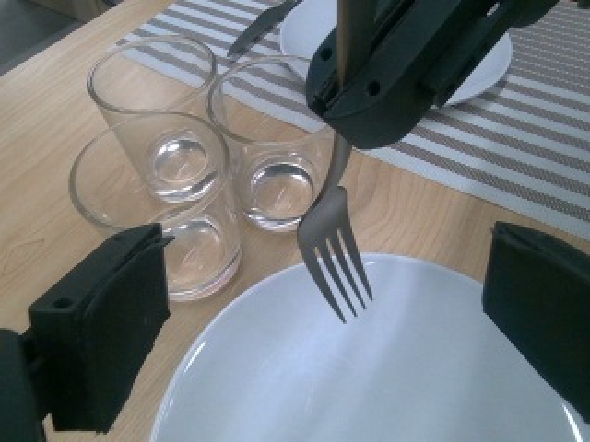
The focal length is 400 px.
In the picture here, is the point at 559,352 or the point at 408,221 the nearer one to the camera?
the point at 559,352

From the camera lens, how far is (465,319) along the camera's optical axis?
0.210 meters

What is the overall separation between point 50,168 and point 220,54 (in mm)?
183

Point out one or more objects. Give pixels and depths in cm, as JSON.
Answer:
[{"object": "fork", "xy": [336, 249], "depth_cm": 15.1}]

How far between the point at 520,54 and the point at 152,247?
399mm

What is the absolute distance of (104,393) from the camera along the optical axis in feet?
0.218

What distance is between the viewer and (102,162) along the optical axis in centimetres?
19.9

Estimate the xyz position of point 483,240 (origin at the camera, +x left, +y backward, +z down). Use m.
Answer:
(-0.119, -0.255, 0.012)

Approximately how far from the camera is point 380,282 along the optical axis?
0.219 metres

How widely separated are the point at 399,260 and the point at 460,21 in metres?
0.151

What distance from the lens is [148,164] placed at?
0.238 m

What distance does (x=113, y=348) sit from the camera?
0.227 ft

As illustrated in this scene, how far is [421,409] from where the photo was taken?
0.639 feet

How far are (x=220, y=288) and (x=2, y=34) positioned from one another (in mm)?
1824

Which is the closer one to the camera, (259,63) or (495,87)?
(259,63)

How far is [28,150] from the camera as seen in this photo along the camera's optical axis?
1.006 feet

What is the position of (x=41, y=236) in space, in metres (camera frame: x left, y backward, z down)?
(0.169, -0.260, 0.010)

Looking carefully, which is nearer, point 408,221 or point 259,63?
point 259,63
